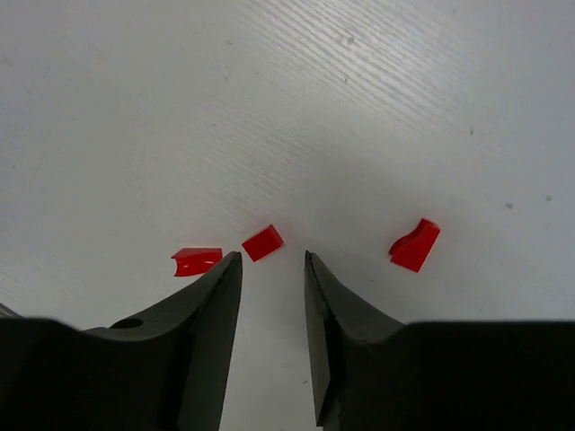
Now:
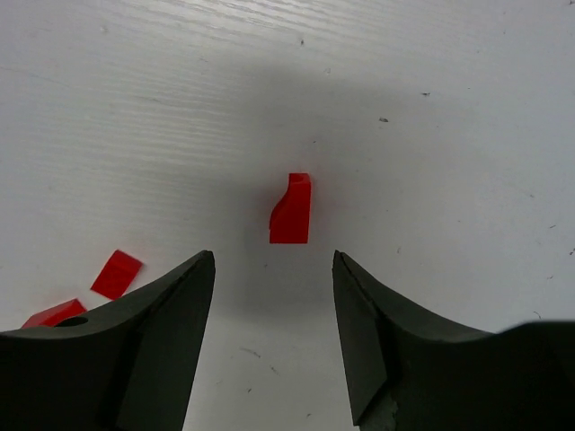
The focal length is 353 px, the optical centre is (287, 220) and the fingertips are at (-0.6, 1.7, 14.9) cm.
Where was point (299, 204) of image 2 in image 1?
[424, 242]
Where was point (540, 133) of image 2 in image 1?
out of view
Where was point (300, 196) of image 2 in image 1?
[427, 237]
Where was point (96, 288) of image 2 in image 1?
[245, 246]
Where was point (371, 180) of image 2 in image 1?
[482, 246]
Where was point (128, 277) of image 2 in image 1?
[270, 247]
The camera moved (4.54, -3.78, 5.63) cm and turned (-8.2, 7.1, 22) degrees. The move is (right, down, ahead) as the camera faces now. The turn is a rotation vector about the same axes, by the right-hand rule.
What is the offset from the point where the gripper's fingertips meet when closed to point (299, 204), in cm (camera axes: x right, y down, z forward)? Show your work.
Match in image 1: (424, 242)
Lens distortion: small
Without the rotation = (424, 242) rotated by (8.2, -7.1, -22) degrees = (367, 149)
Disparity in x = 367 - 299 = 68 px
Pixels from centre = 367 - 287 = 80 px
Depth = (focal length · move right - pixels from centre · move ahead) / disparity = (353 · 4.54 - 80 · 5.63) / 68 = (1602.62 - 450.4) / 68 = 1152.22 / 68 = 16.9 cm
Right of the camera = (x - centre x) · depth / focal length = (299 - 287) · 16.9 / 353 = 0.6 cm
Down from the camera = (y - centre y) · depth / focal length = (204 - 220) · 16.9 / 353 = -0.8 cm
From the fingertips = (right, down, depth) - fingertips = (0.6, -0.8, 16.9) - (-0.6, 1.7, 14.9) = (1.2, -2.5, 2.0) cm
Is that point where the fingertips would close? no
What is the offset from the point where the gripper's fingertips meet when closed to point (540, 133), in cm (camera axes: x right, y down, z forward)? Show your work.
Match in image 1: out of view, so can't triangulate
Estimated depth ≈ 17.5 cm
Right of the camera ≈ 12.7 cm
Down from the camera ≈ -4.4 cm
From the fingertips = (right, down, depth) - fingertips = (12.7, -4.4, 17.5) - (-0.6, 1.7, 14.9) = (13.3, -6.1, 2.6) cm
Is that point where the fingertips would close? no
